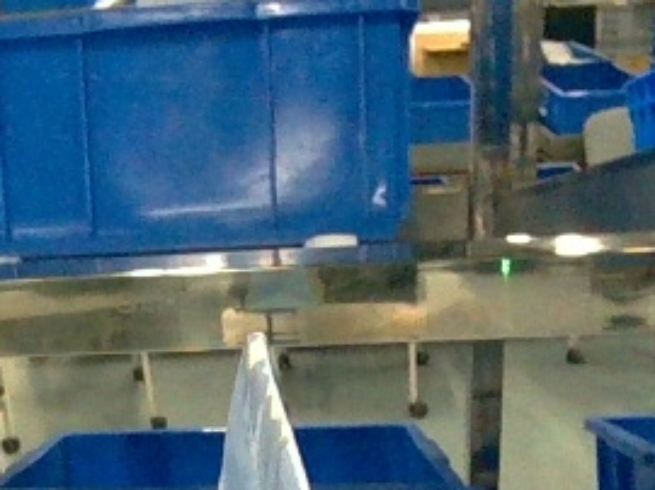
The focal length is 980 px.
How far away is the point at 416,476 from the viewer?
110.4 centimetres

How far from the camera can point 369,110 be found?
0.730m

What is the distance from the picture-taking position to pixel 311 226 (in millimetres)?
734

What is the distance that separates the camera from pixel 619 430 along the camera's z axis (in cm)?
119.1

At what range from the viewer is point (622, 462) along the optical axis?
1.165 m

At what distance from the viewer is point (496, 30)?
112.5 cm

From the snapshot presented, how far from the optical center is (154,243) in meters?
0.729

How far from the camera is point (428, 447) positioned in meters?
1.118

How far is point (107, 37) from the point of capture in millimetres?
720

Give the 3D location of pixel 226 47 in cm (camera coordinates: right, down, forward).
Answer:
(-7.4, -14.1, 72.5)
